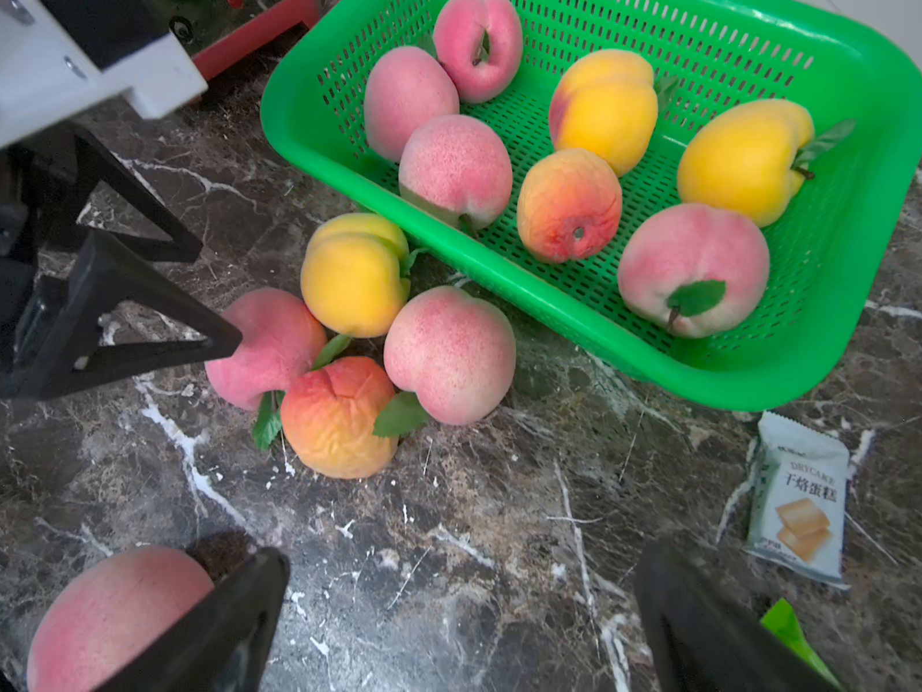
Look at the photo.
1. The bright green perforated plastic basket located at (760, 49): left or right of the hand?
Hmm, right.
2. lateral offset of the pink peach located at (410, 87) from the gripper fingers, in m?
About 0.042 meters to the left.
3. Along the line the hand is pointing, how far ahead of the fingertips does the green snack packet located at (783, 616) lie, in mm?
About 70 millimeters along the axis.
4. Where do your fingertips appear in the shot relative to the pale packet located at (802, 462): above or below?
In the shot, the fingertips are below the pale packet located at (802, 462).
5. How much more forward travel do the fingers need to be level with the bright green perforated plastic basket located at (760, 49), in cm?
Roughly 26.4 centimeters ahead of the tips.
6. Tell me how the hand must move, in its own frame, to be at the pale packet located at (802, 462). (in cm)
Move the gripper 20.8 centimeters to the right, 8.1 centimeters down and 12.2 centimeters forward.
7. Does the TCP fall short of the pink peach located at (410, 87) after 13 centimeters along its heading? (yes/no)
Yes.
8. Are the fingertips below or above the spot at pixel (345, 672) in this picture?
In the picture, the fingertips are above the spot at pixel (345, 672).
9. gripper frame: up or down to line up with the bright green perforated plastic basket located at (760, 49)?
Move up.
